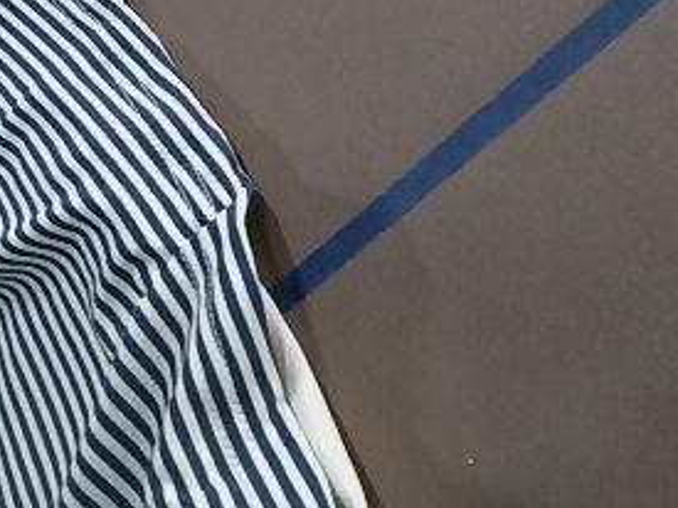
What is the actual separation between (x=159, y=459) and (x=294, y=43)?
0.437 feet

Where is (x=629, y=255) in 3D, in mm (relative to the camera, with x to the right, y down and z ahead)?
(68, 0, 266)

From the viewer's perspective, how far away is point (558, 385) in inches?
10.62

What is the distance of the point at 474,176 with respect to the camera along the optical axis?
0.975 feet

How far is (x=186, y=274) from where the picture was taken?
31.9cm

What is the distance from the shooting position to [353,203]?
320 mm

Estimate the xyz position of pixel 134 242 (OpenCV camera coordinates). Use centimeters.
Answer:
(-6.1, -0.3, 33.9)

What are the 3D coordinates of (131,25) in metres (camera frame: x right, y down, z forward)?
(-0.071, -0.078, 0.389)

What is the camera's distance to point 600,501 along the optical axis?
0.844ft

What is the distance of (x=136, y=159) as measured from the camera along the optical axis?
0.354m

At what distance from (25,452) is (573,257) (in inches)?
7.53

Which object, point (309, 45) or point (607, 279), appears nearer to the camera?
point (607, 279)

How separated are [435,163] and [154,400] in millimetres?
102

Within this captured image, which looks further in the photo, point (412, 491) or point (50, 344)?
point (50, 344)

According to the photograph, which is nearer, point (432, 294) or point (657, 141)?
point (657, 141)

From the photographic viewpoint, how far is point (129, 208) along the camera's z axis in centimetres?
34.5

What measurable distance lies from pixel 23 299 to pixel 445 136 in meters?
0.162

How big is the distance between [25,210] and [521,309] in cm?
18.1

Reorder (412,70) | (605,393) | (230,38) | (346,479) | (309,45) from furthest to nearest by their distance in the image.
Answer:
(230,38) → (309,45) → (412,70) → (346,479) → (605,393)

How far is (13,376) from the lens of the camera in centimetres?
37.8

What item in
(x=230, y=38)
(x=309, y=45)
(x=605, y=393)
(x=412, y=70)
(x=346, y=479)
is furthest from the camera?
(x=230, y=38)

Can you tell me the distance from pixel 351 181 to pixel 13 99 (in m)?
0.151

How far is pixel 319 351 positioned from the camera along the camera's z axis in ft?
1.035
